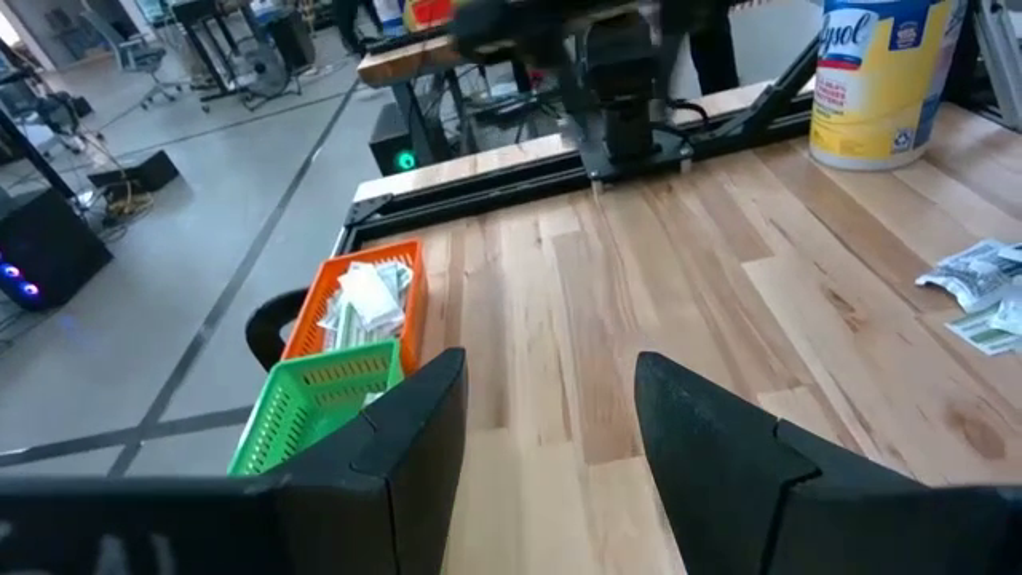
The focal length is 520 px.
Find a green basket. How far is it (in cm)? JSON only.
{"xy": [321, 384], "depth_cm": 43.3}
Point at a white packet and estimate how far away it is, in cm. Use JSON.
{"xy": [974, 272], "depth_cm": 39.0}
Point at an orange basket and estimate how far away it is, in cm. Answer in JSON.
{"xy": [403, 253], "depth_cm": 53.0}
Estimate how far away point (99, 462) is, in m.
1.73
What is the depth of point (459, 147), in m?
2.44
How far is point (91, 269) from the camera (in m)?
2.91
